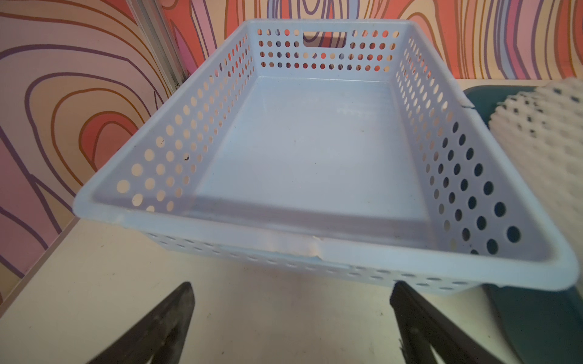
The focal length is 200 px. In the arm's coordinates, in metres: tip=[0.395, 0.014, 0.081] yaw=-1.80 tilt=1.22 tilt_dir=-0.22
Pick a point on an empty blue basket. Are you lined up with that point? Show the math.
Empty blue basket: at (315, 248)
Where the gripper would land if it went straight down: (294, 324)
Gap right in the image ≈ 0.010 m
Gap up in the image ≈ 0.015 m
Image right, in the arm's axes = (cos(yaw), sin(yaw)) = (cos(-1.80), sin(-1.80)) = (-0.227, -0.974)
Image up, in the arm's axes = (-sin(yaw), cos(yaw)) = (0.974, -0.227)
Move = gap right × image right + gap up × image up = 0.010 × (-0.227, -0.974) + 0.015 × (0.974, -0.227) = (0.012, -0.013) m
Target = tip + move = (0.395, 0.014) + (0.012, -0.013) = (0.407, 0.001) m
Length of the move = √(0.012² + (-0.013)²) = 0.018 m
Lined up (within 0.02 m)? 0.018 < 0.02, so yes
